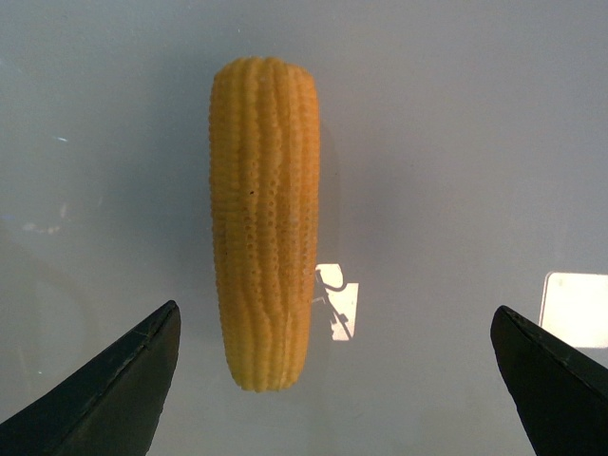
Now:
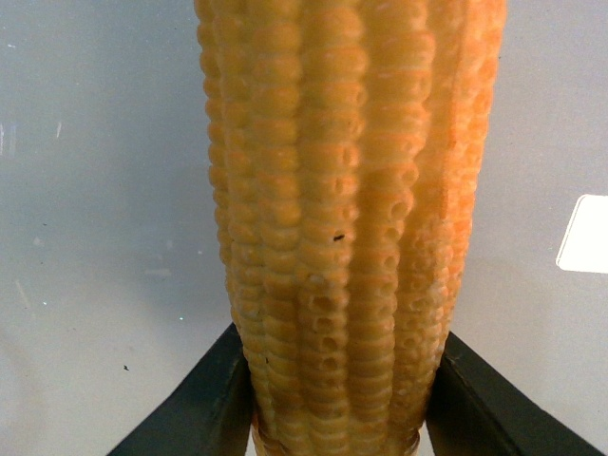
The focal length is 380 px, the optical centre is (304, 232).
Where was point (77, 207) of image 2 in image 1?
[135, 215]
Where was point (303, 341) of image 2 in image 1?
[244, 240]
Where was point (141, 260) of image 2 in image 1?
[166, 244]
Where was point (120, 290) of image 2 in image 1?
[152, 262]
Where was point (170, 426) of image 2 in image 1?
on the gripper
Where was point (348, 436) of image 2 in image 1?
[265, 289]
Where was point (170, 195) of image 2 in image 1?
[185, 207]
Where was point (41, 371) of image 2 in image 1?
[99, 317]
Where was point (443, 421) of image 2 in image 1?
on the gripper
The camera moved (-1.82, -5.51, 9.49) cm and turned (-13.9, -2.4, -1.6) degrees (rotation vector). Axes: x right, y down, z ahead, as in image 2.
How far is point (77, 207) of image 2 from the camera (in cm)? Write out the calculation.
In image 1: (135, 215)
Lens distortion: small
Corrected for the turn = (135, 215) rotated by (13.9, 2.4, 1.6) degrees = (149, 116)
Parallax in y = 116 - 207 = -91 px
Pixels from centre = 116 - 232 = -116 px
Depth = (focal length × move down - pixels from centre × move ahead) / parallax = (380 × (-5.51) - (-116) × 9.49) / (-91) = (-2093.8 - (-1100.84)) / (-91) = -992.96 / (-91) = 10.9 cm
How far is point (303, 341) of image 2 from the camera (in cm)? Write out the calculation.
In image 1: (244, 240)
Lens distortion: small
Corrected for the turn = (244, 240) rotated by (13.9, 2.4, 1.6) degrees = (260, 145)
Parallax in y = 145 - 341 = -196 px
Pixels from centre = 145 - 232 = -87 px
Depth = (focal length × move down - pixels from centre × move ahead) / parallax = (380 × (-5.51) - (-87) × 9.49) / (-196) = (-2093.8 - (-825.63)) / (-196) = -1268.17 / (-196) = 6.5 cm
